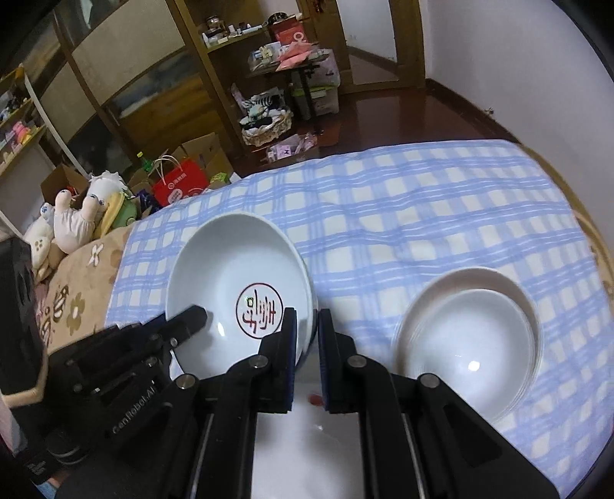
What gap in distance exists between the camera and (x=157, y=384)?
0.278 ft

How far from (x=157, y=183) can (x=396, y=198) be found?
0.981m

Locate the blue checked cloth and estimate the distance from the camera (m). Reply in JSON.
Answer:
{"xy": [403, 215], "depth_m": 0.288}

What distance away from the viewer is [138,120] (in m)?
0.993

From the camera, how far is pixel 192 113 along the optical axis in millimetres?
1052

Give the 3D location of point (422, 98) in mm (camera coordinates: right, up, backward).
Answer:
(914, 1222, -1398)

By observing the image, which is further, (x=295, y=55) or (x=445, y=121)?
(x=445, y=121)

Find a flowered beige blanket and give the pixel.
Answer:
(73, 292)

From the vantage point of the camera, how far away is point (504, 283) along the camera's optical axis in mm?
143

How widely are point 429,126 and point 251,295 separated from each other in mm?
1510

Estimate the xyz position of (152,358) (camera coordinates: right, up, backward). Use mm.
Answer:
(-79, -54, -95)

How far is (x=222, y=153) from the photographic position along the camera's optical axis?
109.7cm

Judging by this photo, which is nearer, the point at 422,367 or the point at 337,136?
the point at 422,367

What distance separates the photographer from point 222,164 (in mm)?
1104

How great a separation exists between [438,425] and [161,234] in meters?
0.484

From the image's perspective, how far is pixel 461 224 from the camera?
0.830 feet

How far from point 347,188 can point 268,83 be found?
1.266 metres

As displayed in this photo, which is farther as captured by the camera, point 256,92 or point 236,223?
point 256,92

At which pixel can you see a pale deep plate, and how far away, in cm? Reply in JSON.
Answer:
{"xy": [230, 261], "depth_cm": 16.8}

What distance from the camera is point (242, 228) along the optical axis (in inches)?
5.90
